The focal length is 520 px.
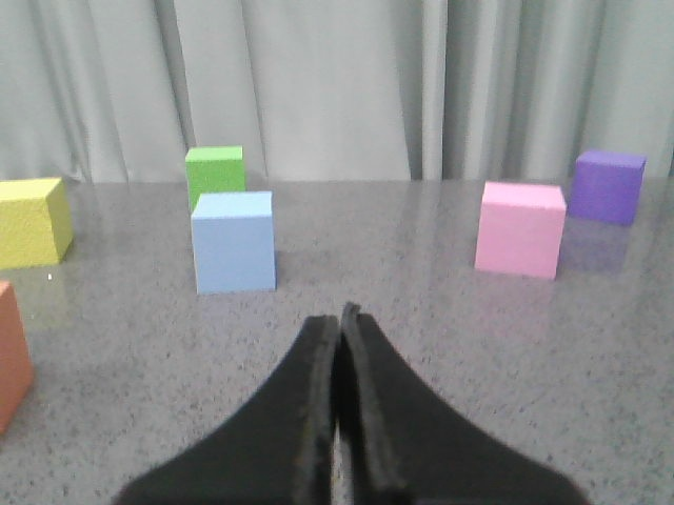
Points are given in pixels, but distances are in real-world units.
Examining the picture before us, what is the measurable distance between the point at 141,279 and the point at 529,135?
1.769 feet

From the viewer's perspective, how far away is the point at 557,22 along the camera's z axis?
2.137 ft

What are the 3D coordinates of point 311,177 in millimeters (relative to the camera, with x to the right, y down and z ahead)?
(-37, -71, 710)

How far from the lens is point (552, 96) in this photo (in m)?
0.680

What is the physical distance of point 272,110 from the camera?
0.686 meters

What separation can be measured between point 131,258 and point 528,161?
531 millimetres

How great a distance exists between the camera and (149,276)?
0.430m

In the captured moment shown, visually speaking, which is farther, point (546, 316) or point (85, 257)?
point (85, 257)

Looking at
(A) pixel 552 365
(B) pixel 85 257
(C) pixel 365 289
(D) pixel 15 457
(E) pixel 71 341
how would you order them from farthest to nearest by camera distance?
(B) pixel 85 257
(C) pixel 365 289
(E) pixel 71 341
(A) pixel 552 365
(D) pixel 15 457

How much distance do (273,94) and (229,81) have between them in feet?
0.195

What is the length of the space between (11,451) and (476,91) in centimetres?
62.7

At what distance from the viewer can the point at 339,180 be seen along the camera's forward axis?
0.708 meters

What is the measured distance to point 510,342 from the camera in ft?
1.094

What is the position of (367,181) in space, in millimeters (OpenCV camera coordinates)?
(40, -65, 700)

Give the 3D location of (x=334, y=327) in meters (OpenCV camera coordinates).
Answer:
(-0.001, 0.022, 0.114)

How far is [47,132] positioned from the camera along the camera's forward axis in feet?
2.228

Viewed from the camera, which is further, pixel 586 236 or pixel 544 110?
pixel 544 110

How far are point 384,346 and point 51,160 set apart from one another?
28.22 inches

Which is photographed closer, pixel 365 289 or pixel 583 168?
pixel 365 289

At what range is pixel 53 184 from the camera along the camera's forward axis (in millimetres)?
465

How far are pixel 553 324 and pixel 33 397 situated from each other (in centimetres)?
32.3

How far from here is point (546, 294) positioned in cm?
39.4

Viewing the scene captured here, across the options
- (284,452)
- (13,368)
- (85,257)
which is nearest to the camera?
(284,452)
